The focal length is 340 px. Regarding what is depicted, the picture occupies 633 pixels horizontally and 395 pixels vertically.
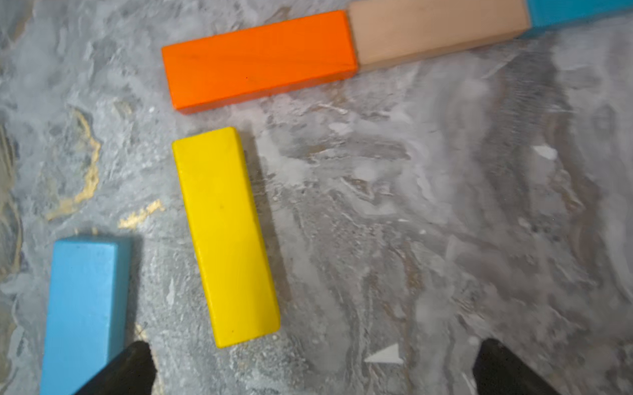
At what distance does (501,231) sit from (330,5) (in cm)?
14.2

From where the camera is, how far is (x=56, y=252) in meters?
0.149

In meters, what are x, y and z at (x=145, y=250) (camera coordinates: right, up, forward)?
(-0.083, -0.023, 0.165)

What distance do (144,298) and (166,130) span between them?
0.076m

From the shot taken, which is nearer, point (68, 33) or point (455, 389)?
point (68, 33)

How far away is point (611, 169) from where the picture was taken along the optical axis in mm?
182

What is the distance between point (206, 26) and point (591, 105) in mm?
209

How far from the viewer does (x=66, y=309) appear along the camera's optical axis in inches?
5.93

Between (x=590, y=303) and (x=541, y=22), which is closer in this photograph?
(x=541, y=22)

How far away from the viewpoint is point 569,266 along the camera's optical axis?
0.598ft

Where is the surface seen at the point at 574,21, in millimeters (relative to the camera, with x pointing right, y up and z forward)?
(133, 85, 167)

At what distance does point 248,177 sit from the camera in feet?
0.505

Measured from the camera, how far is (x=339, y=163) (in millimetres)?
171

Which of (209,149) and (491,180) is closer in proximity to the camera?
(209,149)

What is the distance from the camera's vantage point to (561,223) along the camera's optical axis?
0.181 meters

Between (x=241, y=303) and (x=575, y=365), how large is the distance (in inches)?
6.95

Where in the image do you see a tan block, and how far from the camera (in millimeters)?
(439, 15), 158 millimeters

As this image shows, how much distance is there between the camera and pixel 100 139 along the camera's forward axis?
6.35 inches
